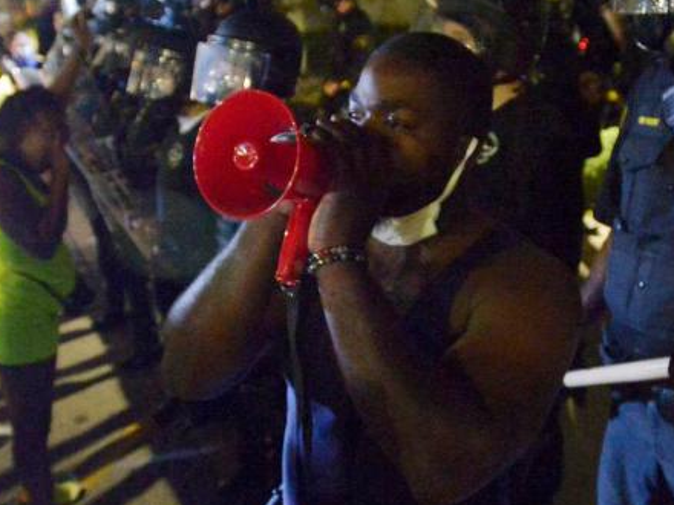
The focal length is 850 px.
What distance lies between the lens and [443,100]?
63.7 inches

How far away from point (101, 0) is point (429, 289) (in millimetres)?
7606

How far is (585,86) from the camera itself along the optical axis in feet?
15.7

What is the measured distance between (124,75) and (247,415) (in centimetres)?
344

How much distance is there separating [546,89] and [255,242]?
2573mm

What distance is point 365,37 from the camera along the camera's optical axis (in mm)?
9418

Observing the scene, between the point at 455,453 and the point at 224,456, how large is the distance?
3.14 m

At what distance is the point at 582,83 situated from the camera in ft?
15.7

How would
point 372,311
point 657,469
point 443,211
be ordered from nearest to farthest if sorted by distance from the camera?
point 372,311, point 443,211, point 657,469

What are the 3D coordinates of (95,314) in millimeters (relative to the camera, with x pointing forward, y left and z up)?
(6854, 1904, -502)

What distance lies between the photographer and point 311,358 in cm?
166

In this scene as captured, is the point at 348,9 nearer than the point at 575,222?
No

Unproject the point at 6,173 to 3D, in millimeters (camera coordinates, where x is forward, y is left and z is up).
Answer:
(3544, 1325, 311)

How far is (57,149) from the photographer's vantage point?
3764 mm

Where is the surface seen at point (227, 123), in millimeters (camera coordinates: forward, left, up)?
(1464, 181, 215)

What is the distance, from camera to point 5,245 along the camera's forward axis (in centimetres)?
359

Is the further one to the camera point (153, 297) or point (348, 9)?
point (348, 9)

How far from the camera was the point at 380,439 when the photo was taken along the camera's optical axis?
147 centimetres

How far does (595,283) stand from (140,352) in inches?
154

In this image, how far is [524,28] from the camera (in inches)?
131

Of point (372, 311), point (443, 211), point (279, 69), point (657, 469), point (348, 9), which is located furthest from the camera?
point (348, 9)

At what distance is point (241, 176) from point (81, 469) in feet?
11.9

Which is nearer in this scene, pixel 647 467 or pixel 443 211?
pixel 443 211
